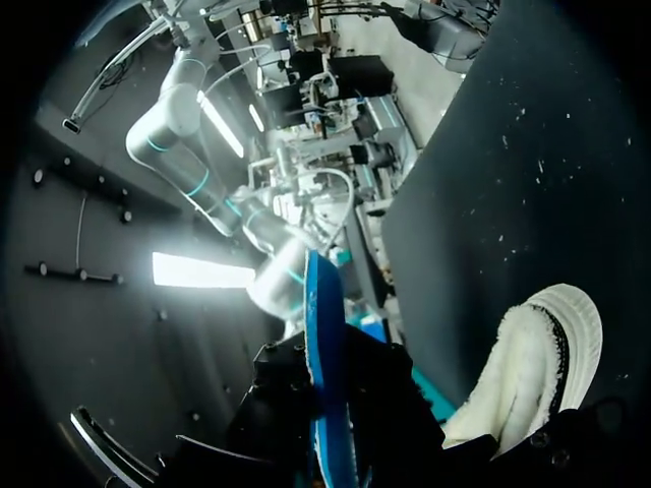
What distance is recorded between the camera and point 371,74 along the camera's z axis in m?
1.461

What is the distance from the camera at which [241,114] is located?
5.091 metres

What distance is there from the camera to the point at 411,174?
0.304m

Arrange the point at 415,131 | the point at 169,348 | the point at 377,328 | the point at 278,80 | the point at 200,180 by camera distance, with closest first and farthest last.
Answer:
the point at 200,180 → the point at 377,328 → the point at 415,131 → the point at 169,348 → the point at 278,80

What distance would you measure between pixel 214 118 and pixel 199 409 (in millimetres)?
4784

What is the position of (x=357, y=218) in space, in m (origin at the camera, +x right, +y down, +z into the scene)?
(0.130, -0.196, 1.234)

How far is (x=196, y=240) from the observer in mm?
3301

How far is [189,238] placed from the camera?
2844mm

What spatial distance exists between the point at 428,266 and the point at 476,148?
22.1 centimetres

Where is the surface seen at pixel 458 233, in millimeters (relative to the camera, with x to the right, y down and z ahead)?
(140, -21, 216)

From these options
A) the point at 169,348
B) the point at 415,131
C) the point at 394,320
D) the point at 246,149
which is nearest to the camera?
the point at 394,320

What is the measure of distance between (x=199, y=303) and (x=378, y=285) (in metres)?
2.798

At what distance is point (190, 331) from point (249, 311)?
7.835 ft

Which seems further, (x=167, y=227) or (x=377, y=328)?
(x=167, y=227)

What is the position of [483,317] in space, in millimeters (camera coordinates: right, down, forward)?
(162, 72, 186)

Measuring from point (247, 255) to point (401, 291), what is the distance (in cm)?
525.5

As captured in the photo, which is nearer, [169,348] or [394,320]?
[394,320]

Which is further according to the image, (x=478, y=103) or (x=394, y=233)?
(x=394, y=233)

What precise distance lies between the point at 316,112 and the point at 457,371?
239.0 cm

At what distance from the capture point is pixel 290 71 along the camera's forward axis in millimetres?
3068

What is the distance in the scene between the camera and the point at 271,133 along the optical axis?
6.758 metres

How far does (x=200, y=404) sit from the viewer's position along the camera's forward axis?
6.774 feet

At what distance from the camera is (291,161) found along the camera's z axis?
1956mm
